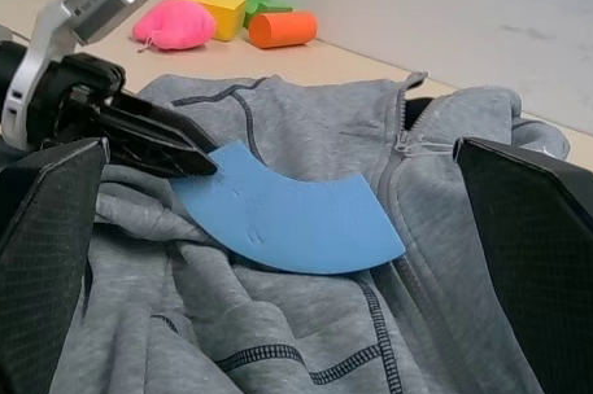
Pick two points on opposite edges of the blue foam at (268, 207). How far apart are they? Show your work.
Physical size ≈ 13.4 cm
Edges: (171, 181), (403, 245)
Size in pixels = √((403 − 171)² + (245 − 181)²) = 241 px
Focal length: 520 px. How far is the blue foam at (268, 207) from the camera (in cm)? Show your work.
Distance = focal length × physical size / size in pixels = 520 × 13.4 / 241 = 28.9 cm
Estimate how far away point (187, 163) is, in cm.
29.0
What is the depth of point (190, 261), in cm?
26.6
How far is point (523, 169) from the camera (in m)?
0.079
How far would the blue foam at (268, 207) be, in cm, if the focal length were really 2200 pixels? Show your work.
Distance = focal length × physical size / size in pixels = 2200 × 13.4 / 241 = 122.3 cm
